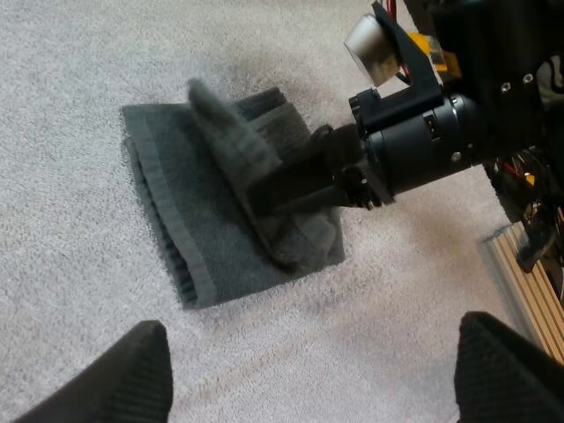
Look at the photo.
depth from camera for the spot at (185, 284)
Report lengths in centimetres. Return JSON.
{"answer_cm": 34}

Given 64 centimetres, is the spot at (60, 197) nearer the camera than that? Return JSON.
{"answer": true}

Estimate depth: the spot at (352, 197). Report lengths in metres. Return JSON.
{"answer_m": 0.32}

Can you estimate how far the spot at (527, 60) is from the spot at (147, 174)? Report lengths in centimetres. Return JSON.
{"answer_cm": 23}

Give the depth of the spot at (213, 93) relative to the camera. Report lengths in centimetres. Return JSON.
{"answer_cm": 42}

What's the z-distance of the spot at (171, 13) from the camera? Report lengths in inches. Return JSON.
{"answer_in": 17}

